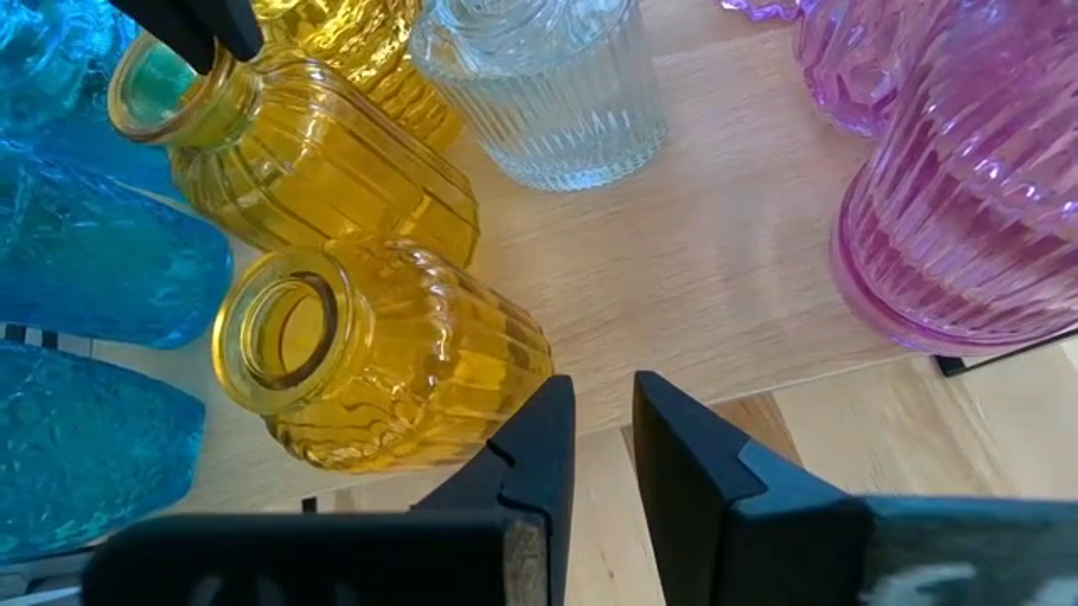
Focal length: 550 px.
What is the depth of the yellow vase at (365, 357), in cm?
12.7
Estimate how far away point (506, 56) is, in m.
0.147
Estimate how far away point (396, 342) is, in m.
0.119
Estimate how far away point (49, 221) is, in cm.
18.6
